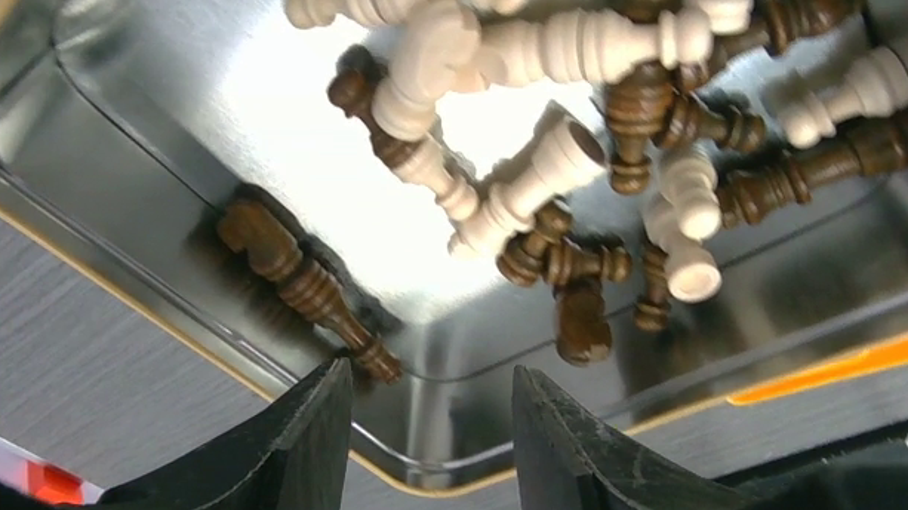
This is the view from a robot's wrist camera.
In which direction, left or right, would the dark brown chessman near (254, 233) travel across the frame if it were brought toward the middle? right
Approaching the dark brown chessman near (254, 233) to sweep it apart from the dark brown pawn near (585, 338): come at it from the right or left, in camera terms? right
